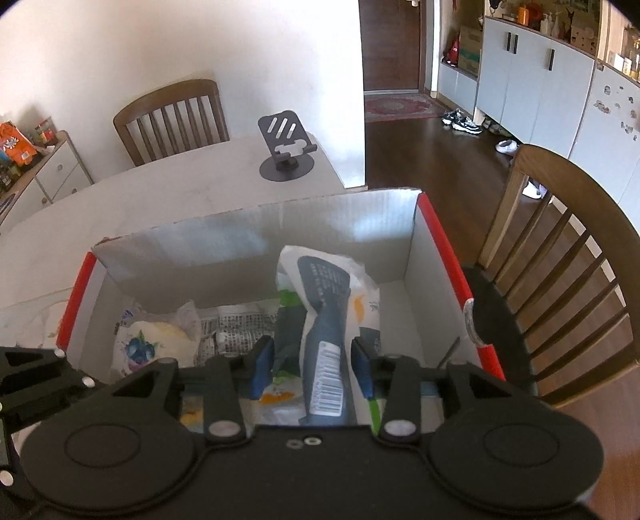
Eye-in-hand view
How much distance separates the camera from the blueberry packet at (144, 348), in cm?
=> 18.4 centimeters
Could you estimate how far the spot at pixel (405, 397) is from the camera, in cm?
=> 7.0 centimeters
Tell me if the grey phone stand at (286, 154) is nearer to the camera than 74 centimeters.
=> yes
Work out how far the spot at pixel (247, 123) is from the camera's viewpoint. (Unit: cm)
=> 109.3 centimeters
How far does the spot at pixel (329, 230) lie from the point of view of this shot, in cm?
=> 22.4 centimeters
What is the depth value of the white table at (160, 188), in cm?
=> 44.3 centimeters
